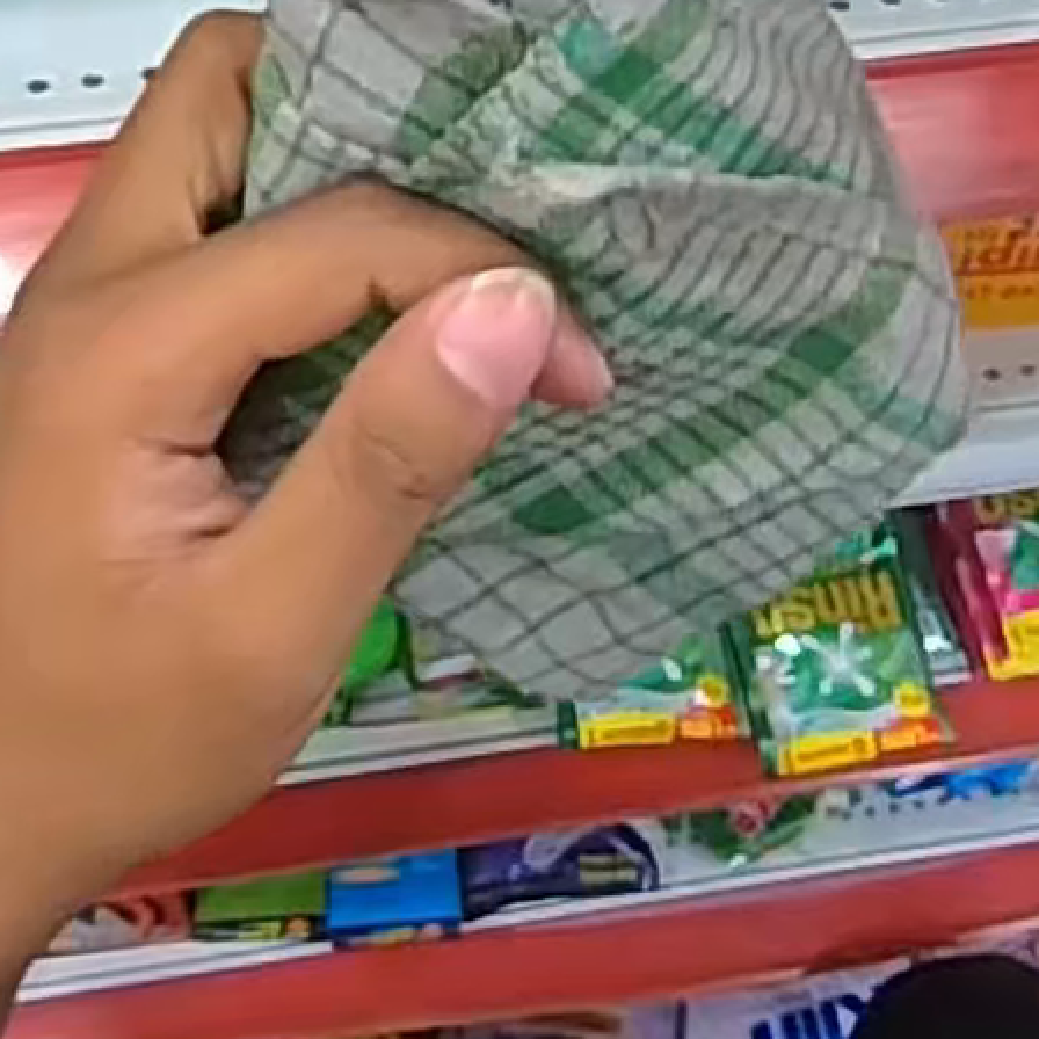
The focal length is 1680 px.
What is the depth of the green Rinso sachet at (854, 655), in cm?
66.3
